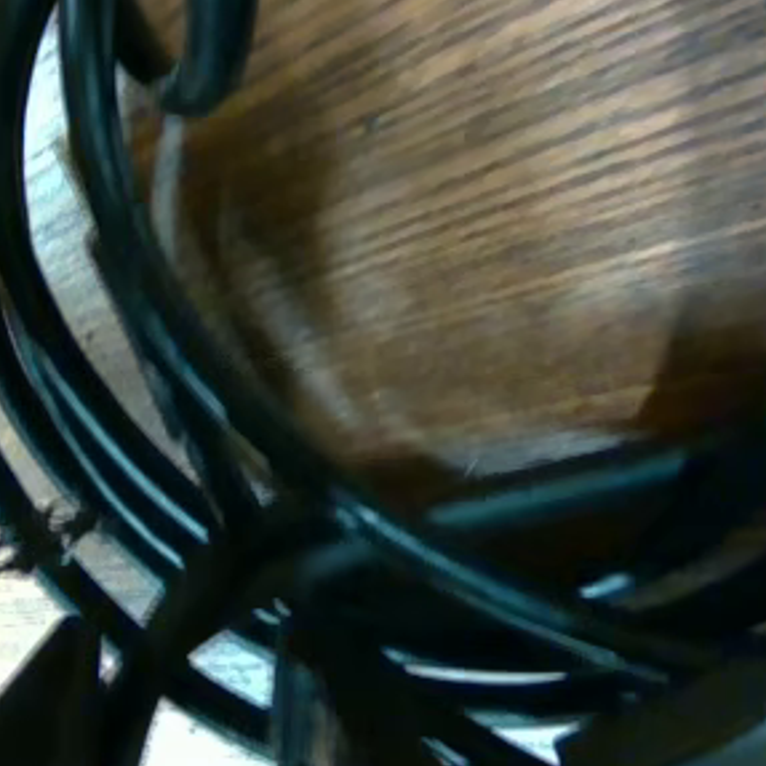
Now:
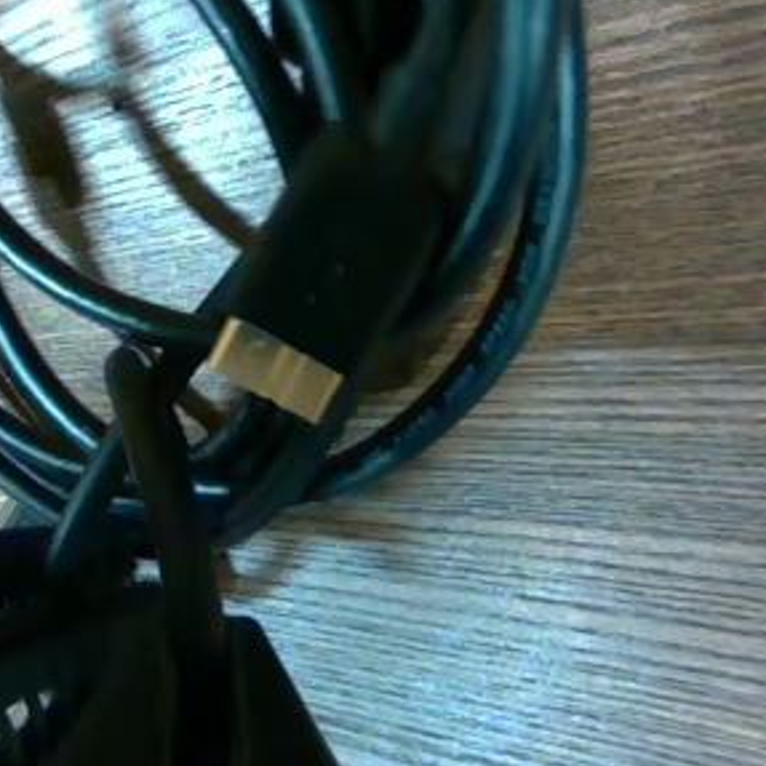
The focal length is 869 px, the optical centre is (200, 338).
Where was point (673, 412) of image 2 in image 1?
out of view
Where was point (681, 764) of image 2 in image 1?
out of view
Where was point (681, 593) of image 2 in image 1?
out of view
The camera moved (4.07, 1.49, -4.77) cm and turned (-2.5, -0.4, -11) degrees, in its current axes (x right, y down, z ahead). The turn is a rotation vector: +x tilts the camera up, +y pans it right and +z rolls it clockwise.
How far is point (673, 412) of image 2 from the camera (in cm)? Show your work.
Same point in image 1: out of view, so can't triangulate
Depth by eye ≈ 10.7 cm
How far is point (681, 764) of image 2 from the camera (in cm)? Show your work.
Same point in image 1: out of view, so can't triangulate
Depth by eye ≈ 11.8 cm
